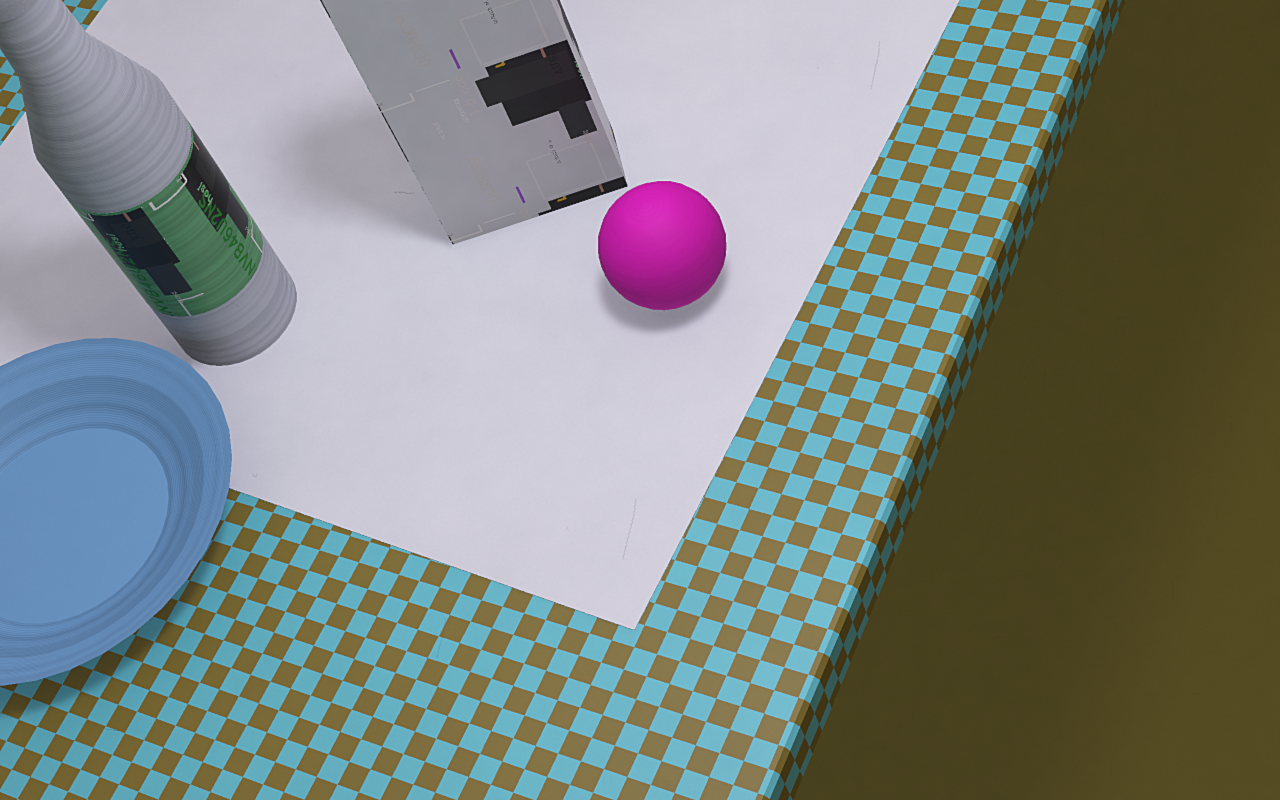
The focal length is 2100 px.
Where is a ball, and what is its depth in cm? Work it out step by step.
Position in the image: (662, 245)
Edges: (662, 181), (662, 309)
Span in the image = 309 - 181 = 128 px
Physical span ≈ 5.4 cm
Distance from the camera = focal length × physical span / span in the image = 2100 × 5.4 / 128 = 88.6 cm
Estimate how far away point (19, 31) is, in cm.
79.8
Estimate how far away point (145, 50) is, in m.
1.088
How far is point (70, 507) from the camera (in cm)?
93.1
